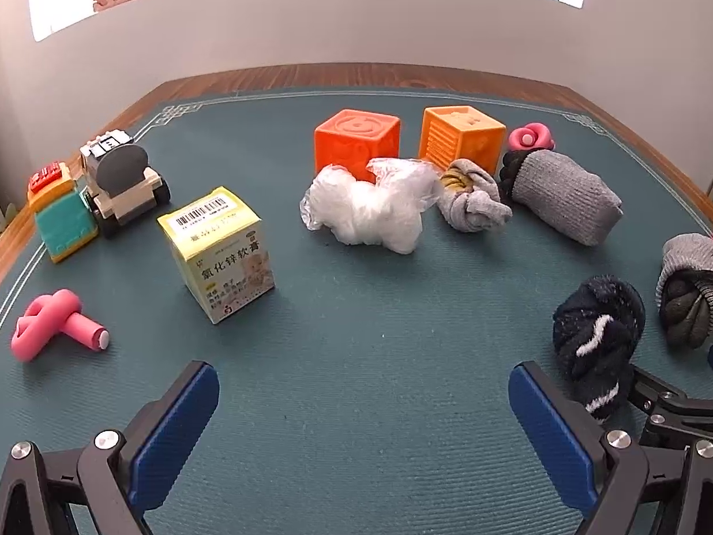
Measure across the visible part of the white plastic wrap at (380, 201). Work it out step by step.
Actual size ≈ 7.7 cm
Endpoints: (308, 189), (425, 210)
Size in pixels = √((425 − 308)² + (210 − 189)²) = 119 px
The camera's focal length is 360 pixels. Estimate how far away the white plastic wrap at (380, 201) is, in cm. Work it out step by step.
Distance = focal length × actual size / size in pixels = 360 × 7.7 / 119 = 23.3 cm
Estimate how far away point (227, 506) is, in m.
0.117
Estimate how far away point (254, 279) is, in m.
0.194
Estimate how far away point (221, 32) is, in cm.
61.9
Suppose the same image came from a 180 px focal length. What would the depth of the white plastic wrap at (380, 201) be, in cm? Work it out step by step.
Distance = focal length × actual size / size in pixels = 180 × 7.7 / 119 = 11.6 cm
